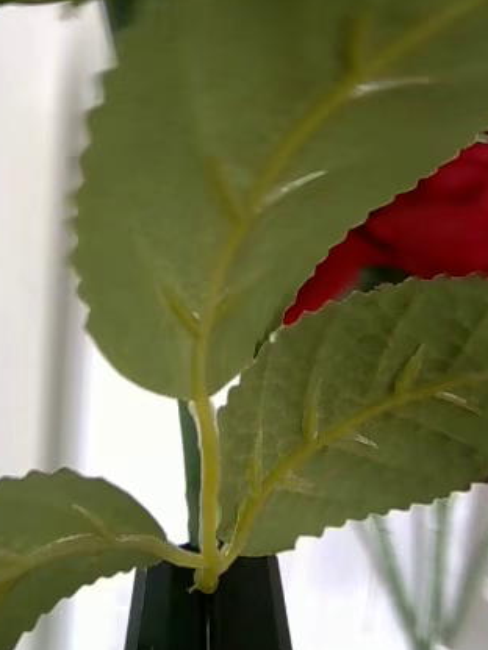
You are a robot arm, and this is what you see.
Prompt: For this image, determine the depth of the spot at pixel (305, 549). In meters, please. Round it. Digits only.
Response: 0.35

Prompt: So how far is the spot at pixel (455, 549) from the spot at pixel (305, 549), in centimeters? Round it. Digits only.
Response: 11

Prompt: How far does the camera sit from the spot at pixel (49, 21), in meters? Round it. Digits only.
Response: 0.24

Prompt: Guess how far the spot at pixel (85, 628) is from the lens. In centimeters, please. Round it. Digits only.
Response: 31

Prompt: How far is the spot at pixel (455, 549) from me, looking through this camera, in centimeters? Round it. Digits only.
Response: 39

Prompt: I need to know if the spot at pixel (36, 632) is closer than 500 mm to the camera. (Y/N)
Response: Y

